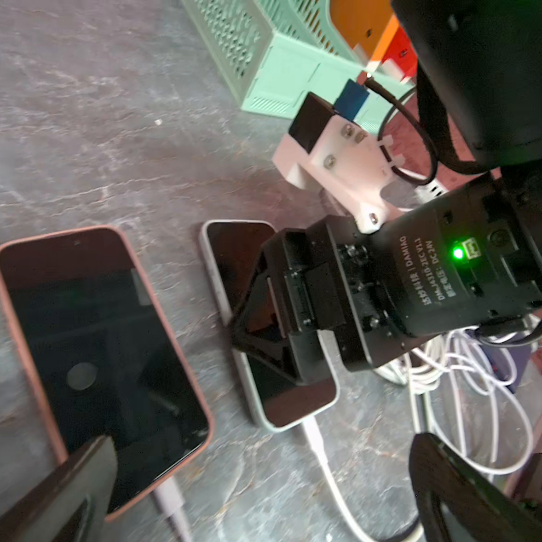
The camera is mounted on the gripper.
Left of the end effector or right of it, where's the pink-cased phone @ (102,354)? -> My answer: left.
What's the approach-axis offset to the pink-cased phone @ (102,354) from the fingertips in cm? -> Close to 7.7 cm.
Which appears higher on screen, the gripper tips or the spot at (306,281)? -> In the picture, the spot at (306,281) appears higher than the gripper tips.
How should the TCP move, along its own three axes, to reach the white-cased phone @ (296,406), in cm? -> Move the gripper 2.5 cm right, 9.3 cm down and 9.7 cm forward.
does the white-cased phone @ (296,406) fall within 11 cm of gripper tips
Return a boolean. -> False
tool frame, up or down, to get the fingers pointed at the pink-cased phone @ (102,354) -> To aim directly at the pink-cased phone @ (102,354), the end effector must shift, in its own frame, down.
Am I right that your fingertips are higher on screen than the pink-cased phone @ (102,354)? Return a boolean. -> False.
